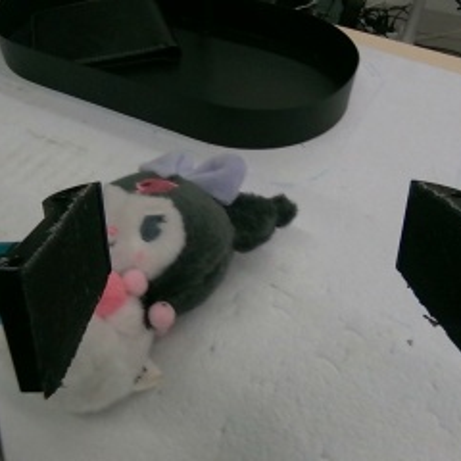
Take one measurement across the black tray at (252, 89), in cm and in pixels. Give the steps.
Actual size ≈ 24.9 cm
Edge pixels: (18, 73), (354, 73)
Apparent size = 354 − 18 = 336 px
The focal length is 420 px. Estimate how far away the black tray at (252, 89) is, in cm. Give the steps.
Distance = focal length × actual size ÷ apparent size = 420 × 24.9 ÷ 336 = 31.1 cm
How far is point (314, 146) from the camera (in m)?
0.269
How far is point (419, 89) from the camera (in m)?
0.320
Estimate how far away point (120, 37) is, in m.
0.331
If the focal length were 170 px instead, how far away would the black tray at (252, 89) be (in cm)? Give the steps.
Distance = focal length × actual size ÷ apparent size = 170 × 24.9 ÷ 336 = 12.6 cm
